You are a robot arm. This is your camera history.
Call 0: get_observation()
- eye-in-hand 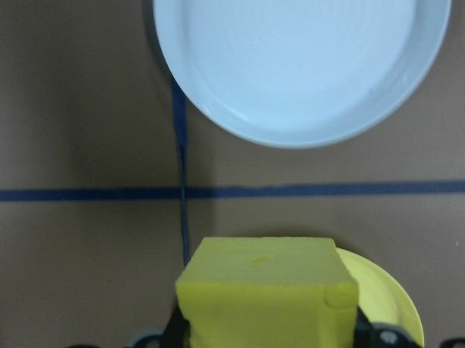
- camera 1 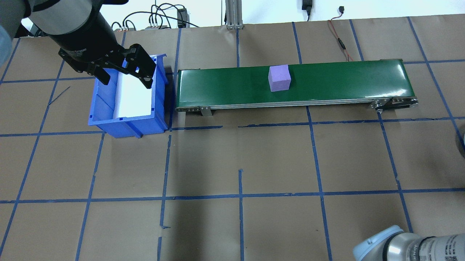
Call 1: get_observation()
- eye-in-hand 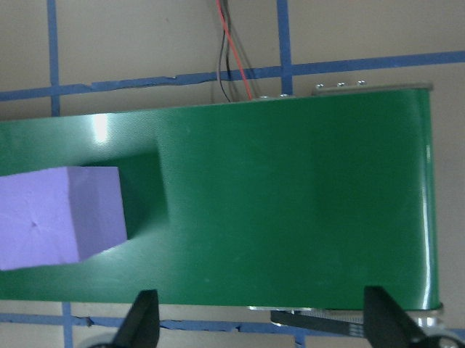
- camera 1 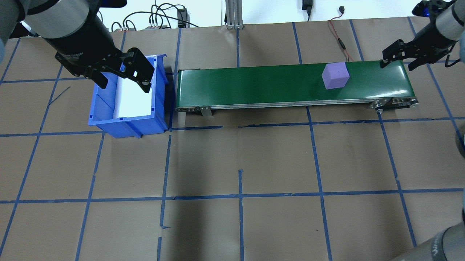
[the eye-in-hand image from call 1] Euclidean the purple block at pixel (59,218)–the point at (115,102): 6.2 inches
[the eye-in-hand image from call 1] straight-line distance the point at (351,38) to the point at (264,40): 3.1 inches
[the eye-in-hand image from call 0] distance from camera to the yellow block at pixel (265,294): 4.6 inches
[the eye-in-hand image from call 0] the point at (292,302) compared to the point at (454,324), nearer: The point at (292,302)
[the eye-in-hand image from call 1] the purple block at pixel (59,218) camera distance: 8.6 inches
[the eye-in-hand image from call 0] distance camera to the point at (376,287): 11.5 inches
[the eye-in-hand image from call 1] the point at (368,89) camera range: 11.7 inches
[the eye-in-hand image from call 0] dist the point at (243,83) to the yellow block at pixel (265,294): 7.0 inches
